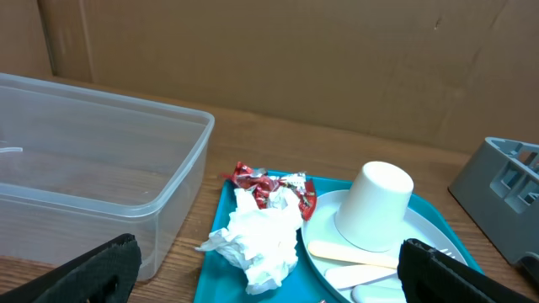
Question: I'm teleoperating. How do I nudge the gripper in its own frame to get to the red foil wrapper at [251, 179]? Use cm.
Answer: In the gripper's own frame, the offset from the fingertips to the red foil wrapper at [251, 179] is 2.3cm to the left, 11.0cm down and 22.3cm forward.

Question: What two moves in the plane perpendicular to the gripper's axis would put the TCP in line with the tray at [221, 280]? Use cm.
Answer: To point right at the tray at [221, 280], I need to shift 4.5cm to the left and 14.9cm down.

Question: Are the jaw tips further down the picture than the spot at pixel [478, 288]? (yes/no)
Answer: No.

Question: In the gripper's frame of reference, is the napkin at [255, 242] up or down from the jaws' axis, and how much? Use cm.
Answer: The up/down offset of the napkin at [255, 242] from the tool axis, in the gripper's own frame, is 10.7cm down.

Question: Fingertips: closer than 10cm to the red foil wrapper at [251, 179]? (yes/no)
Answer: no

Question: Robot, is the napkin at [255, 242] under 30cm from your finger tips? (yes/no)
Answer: yes

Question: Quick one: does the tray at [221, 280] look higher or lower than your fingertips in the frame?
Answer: The tray at [221, 280] is lower in the frame.

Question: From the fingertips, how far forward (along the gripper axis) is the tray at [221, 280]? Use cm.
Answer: Projected onto the approach axis, the distance from the fingertips to the tray at [221, 280] comes to 10.6cm.

